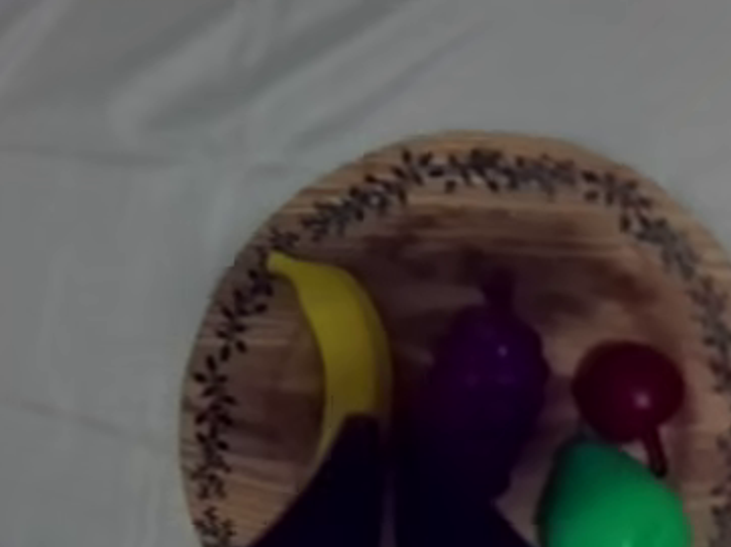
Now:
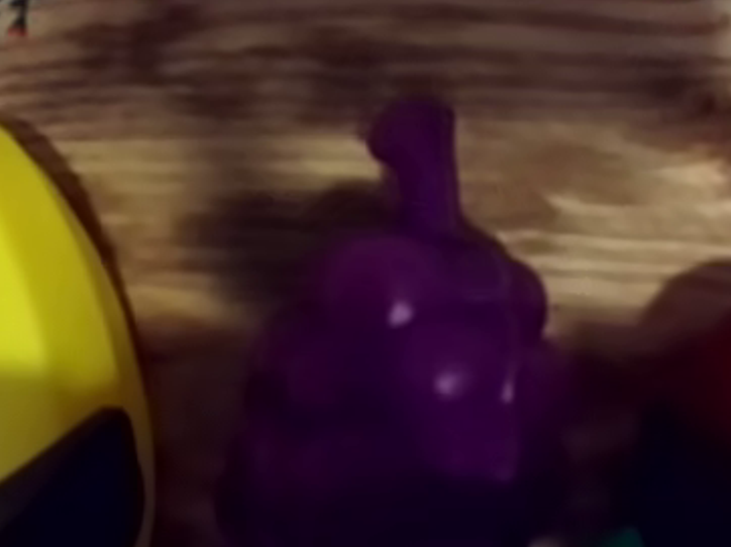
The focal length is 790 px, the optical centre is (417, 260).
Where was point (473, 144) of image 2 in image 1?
[522, 292]
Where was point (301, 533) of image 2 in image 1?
[454, 400]
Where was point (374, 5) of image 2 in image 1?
[486, 237]
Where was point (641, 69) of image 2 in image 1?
[589, 263]
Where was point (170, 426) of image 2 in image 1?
[391, 402]
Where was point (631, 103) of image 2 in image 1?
[584, 277]
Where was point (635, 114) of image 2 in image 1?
[586, 281]
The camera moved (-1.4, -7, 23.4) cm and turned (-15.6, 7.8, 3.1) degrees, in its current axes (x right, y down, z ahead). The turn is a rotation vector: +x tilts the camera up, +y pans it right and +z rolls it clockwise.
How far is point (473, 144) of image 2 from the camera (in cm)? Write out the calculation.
In image 1: (522, 292)
Lens distortion: small
With the camera's turn undone = (522, 292) rotated by (15.6, -7.8, -3.1) degrees = (410, 71)
Disparity in y = 71 - 144 = -73 px
Pixels from centre = 71 - 260 = -189 px
Depth = (focal length × move down - pixels from centre × move ahead) / disparity = (790 × (-7) - (-189) × 23.4) / (-73) = (-5530 - (-4422.6)) / (-73) = -1107.4 / (-73) = 15.2 cm
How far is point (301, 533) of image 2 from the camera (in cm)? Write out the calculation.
In image 1: (454, 400)
Lens distortion: too large to triangulate
Depth ≈ 10.3 cm
